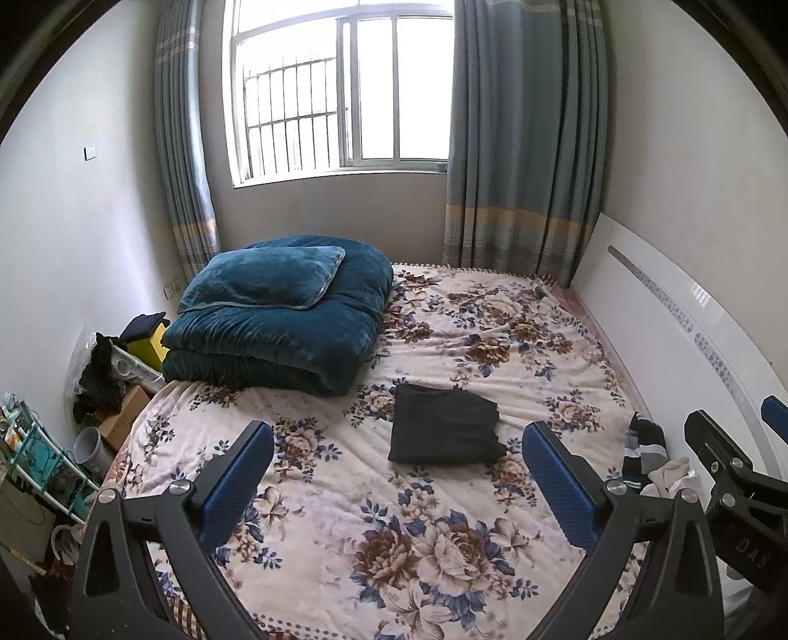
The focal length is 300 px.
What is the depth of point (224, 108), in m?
1.256
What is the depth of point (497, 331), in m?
1.065
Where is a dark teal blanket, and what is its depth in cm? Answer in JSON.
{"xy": [315, 349], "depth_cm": 77.5}
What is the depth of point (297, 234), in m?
1.710
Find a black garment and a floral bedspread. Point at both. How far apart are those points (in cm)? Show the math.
Black garment: pixel (439, 425), depth ~ 75.0 cm
Floral bedspread: pixel (348, 543), depth ~ 53.2 cm
Difference in the image plane ~ 29.8 cm
Depth difference = 75.0 - 53.2 = 21.8 cm
Distance = sqrt(difference in the image plane**2 + depth difference**2) = sqrt(29.8**2 + 21.8**2) = 36.9 cm
